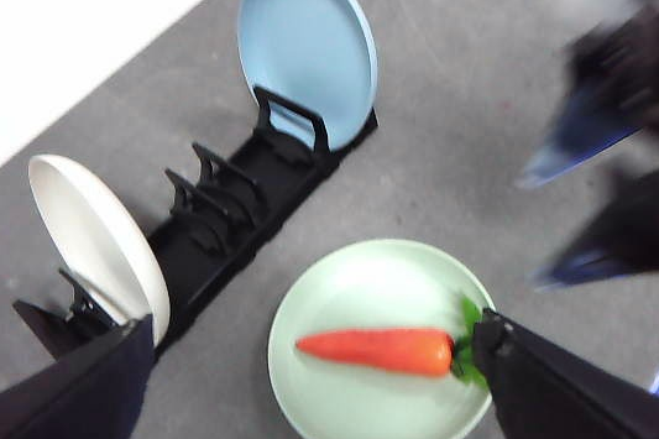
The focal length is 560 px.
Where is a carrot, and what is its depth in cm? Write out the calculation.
Position in the image: (420, 351)
Endpoints: (308, 336), (451, 354)
Span in the image = √((451 − 308)² + (354 − 336)²) = 144 px
Actual span ≈ 12.7 cm
Distance = focal length × actual span / span in the image = 560 × 12.7 / 144 = 49.4 cm
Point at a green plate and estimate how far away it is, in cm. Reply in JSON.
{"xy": [371, 418], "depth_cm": 46.3}
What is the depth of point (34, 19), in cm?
72.4
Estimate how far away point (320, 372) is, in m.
0.495
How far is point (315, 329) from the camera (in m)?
0.518
